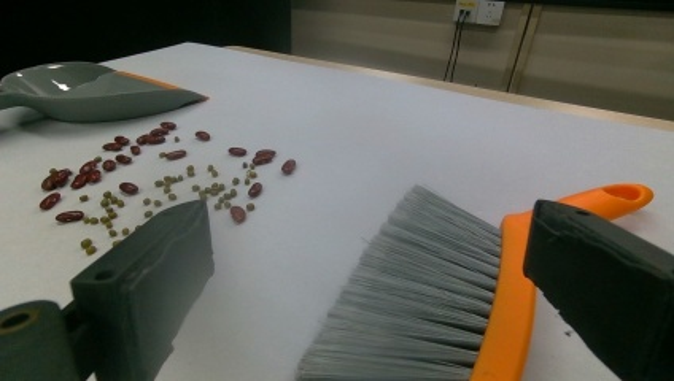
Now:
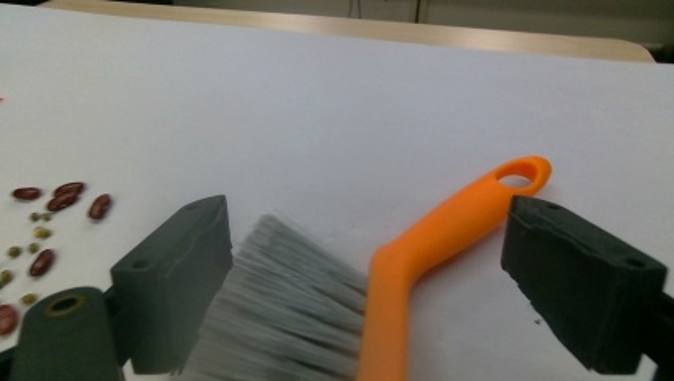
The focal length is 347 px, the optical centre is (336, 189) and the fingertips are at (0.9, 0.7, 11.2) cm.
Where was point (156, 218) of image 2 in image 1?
[329, 180]
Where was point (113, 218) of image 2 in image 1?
[298, 175]
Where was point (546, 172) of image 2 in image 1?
[648, 195]
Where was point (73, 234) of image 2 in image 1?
[272, 179]
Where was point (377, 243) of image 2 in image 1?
[504, 212]
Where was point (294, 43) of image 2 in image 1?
[420, 92]
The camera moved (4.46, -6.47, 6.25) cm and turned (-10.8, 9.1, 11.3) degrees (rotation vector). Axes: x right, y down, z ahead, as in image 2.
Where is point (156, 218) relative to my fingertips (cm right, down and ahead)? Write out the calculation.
Match in image 1: (329, 180)
Lens distortion: small
With the camera's turn undone = (329, 180) rotated by (10.8, -9.1, -11.3) degrees = (264, 120)
Shift in x = 264 - 156 = 108 px
Pixels from centre = 264 - 336 = -72 px
Depth = (focal length * move right - pixels from centre * move ahead) / shift = (347 * 4.46 - (-72) * 6.25) / 108 = (1547.62 - (-450)) / 108 = 1997.62 / 108 = 18.5 cm
Right of the camera = (x - centre x) * depth / focal length = (156 - 336) * 18.5 / 347 = -9.6 cm
Down from the camera = (y - centre y) * depth / focal length = (218 - 189) * 18.5 / 347 = 1.5 cm
Offset = (right, down, depth) - fingertips = (-9.6, 1.5, 18.5) - (0.9, 0.7, 11.2) = (-10.5, 0.8, 7.3) cm
Between the fingers? no
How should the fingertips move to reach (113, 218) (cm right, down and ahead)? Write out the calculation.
Match in image 1: (298, 175)
Lens distortion: small
With the camera's turn undone = (298, 175) rotated by (10.8, -9.1, -11.3) degrees = (230, 121)
Shift in x = 230 - 113 = 117 px
Pixels from centre = 230 - 336 = -106 px
Depth = (focal length * move right - pixels from centre * move ahead) / shift = (347 * 4.46 - (-106) * 6.25) / 117 = (1547.62 - (-662.5)) / 117 = 2210.12 / 117 = 18.9 cm
Right of the camera: about -12.3 cm
Down from the camera: about 1.6 cm
Offset = (right, down, depth) - fingertips = (-12.3, 1.6, 18.9) - (0.9, 0.7, 11.2) = (-13.2, 0.9, 7.7) cm
Between the fingers? no
